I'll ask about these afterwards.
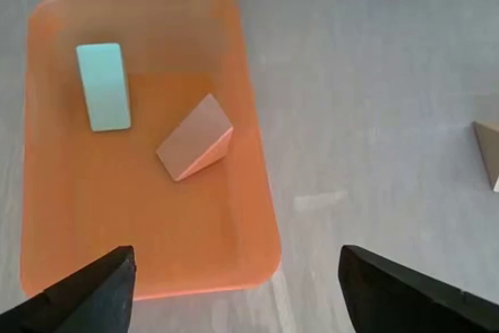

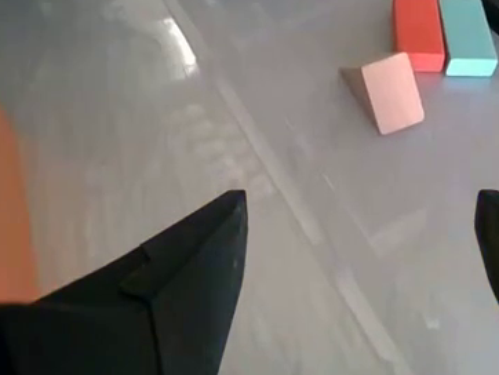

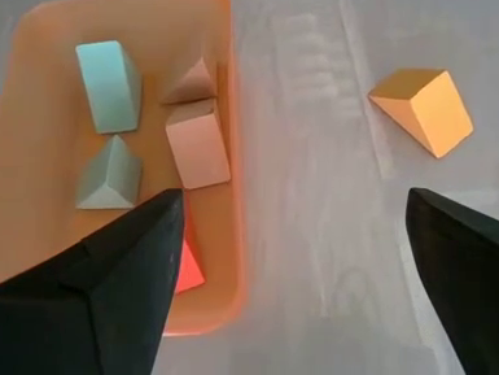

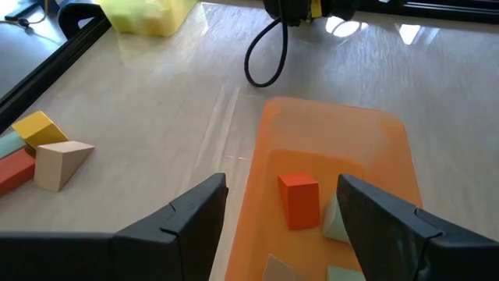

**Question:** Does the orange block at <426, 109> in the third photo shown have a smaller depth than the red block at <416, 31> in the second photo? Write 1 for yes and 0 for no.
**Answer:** 1

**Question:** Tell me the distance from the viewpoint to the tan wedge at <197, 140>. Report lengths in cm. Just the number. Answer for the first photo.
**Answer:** 24.5

